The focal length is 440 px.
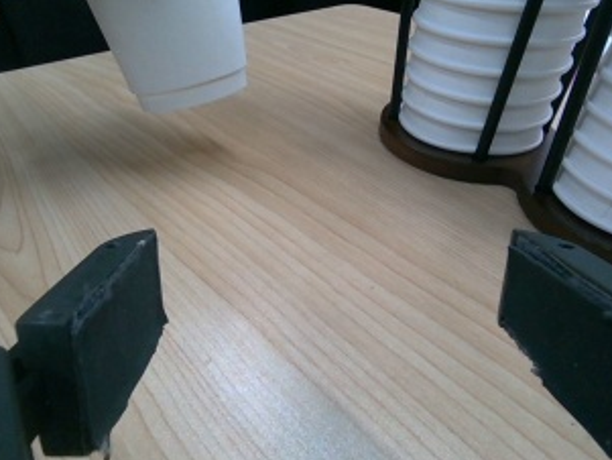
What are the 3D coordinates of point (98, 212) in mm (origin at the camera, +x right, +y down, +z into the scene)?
(-104, -9, 218)

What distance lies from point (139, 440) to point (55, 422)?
0.07 meters

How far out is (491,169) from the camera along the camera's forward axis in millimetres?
240

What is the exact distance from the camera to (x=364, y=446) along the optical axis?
13.2 centimetres

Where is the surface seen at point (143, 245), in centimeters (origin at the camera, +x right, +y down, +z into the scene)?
(-3.3, 0.3, 8.7)

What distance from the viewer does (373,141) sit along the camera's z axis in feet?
0.93

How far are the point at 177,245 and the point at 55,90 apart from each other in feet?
0.75

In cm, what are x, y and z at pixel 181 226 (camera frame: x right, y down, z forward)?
(-6.0, -0.2, 21.1)

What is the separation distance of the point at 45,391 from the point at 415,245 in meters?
0.17

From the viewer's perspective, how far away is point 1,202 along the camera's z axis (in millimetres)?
223

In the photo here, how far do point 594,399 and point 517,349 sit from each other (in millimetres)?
96

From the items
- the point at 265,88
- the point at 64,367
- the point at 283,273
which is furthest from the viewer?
the point at 265,88

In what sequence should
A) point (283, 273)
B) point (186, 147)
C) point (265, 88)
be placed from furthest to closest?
1. point (265, 88)
2. point (186, 147)
3. point (283, 273)

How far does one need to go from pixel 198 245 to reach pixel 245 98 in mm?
171

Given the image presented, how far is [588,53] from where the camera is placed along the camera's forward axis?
7.15 inches

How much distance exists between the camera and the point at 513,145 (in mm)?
242

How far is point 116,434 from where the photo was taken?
0.433ft

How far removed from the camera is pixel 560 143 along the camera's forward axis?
204mm

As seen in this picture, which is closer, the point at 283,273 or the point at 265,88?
the point at 283,273

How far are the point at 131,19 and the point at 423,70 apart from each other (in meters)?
0.15

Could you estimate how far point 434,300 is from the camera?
0.587 ft

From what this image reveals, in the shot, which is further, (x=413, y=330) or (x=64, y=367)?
(x=413, y=330)
